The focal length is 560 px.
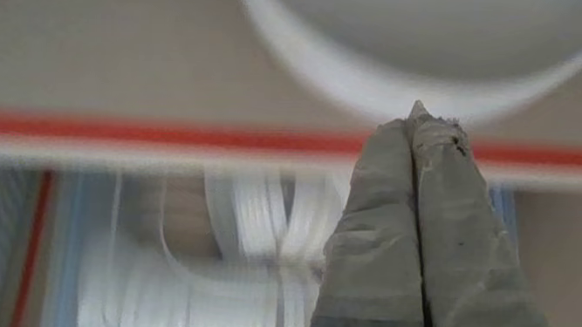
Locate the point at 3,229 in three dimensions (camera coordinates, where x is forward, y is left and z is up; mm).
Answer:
(536, 255, -60)

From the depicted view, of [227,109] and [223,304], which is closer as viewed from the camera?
[227,109]

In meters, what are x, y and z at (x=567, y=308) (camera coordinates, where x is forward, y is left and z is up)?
(0.348, -0.182, -0.096)

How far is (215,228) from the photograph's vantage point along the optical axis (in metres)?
0.404

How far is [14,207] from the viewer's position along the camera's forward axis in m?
0.555

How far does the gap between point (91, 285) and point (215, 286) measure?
7.6 centimetres

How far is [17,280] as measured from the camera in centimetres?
58.3

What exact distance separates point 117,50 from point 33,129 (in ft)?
0.124

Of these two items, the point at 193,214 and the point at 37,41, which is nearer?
the point at 37,41

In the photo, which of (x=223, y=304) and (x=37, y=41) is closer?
(x=37, y=41)

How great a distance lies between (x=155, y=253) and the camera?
1.276ft

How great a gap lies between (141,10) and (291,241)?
0.232 meters

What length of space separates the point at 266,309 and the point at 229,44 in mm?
225

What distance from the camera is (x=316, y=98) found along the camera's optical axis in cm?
19.6

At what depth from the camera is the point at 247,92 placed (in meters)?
0.196

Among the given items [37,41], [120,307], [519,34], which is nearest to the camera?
[519,34]

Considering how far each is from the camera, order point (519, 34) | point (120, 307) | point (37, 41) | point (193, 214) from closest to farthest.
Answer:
point (519, 34) < point (37, 41) < point (120, 307) < point (193, 214)

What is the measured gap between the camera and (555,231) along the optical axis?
36.4 centimetres

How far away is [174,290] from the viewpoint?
376mm

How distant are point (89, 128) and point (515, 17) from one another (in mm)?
144

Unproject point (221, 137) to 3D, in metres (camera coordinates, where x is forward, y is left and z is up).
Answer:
(0.188, 0.022, 0.008)

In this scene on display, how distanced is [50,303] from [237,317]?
0.114 metres

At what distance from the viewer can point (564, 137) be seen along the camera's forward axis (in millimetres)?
197
